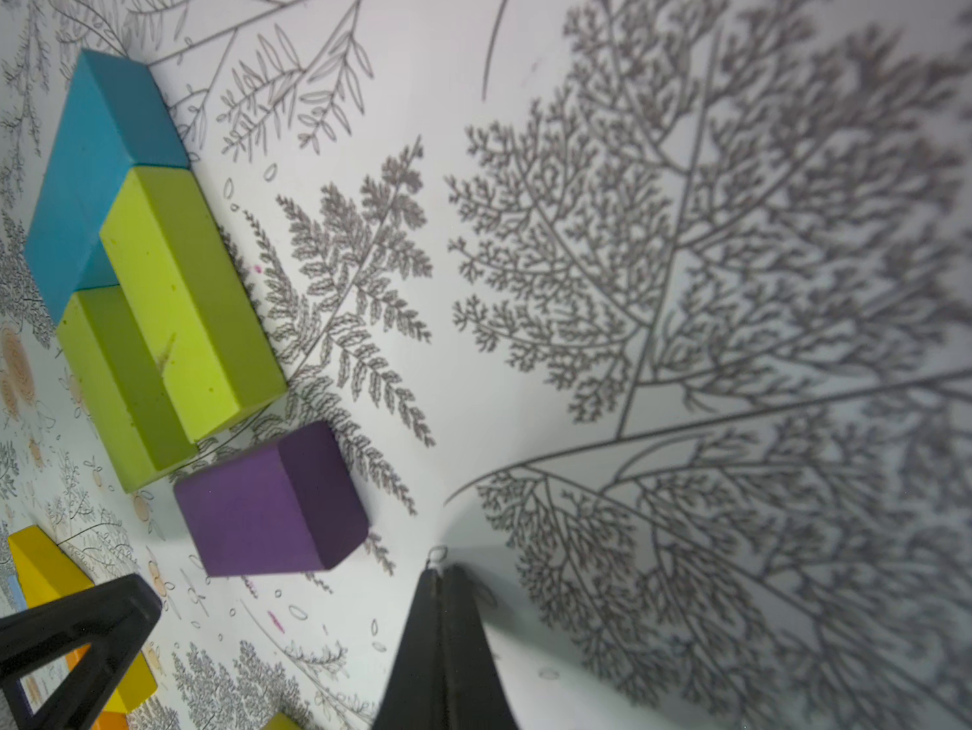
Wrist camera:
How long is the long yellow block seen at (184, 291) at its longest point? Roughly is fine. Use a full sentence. From one end to the other, the long yellow block seen at (184, 291) is roughly 6 centimeters.
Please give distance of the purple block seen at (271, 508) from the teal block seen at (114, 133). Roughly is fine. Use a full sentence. Taking depth into account, the purple block seen at (271, 508) and the teal block seen at (114, 133) are 9 centimeters apart.
